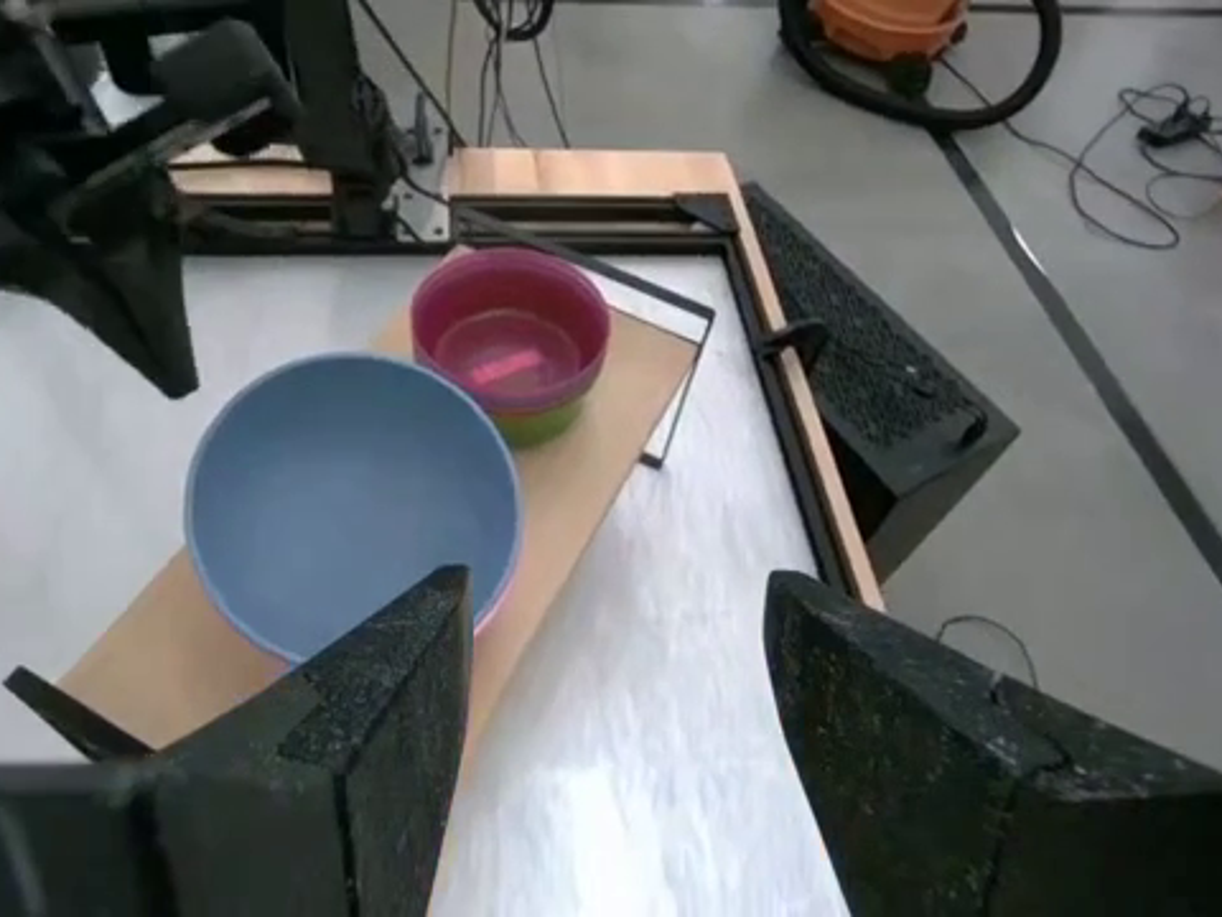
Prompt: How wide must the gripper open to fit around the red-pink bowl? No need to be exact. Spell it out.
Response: one hundred twenty millimetres

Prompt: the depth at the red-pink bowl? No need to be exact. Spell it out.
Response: five hundred forty-nine millimetres

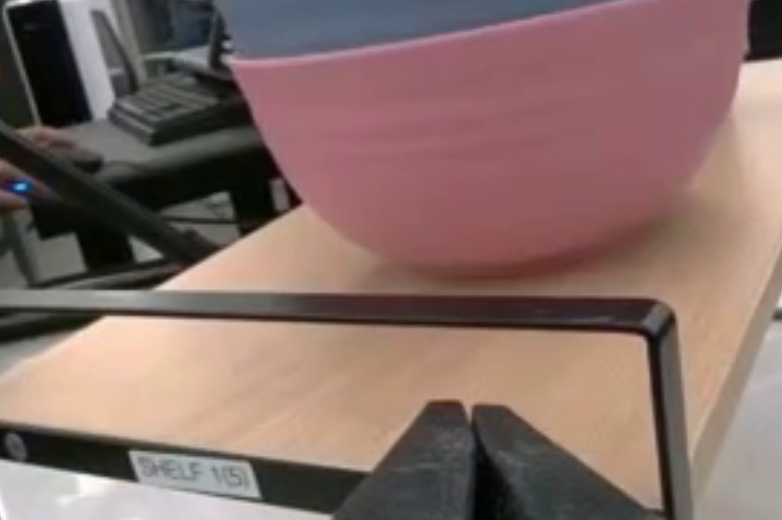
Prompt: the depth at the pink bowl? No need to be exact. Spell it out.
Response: two hundred thirty-two millimetres

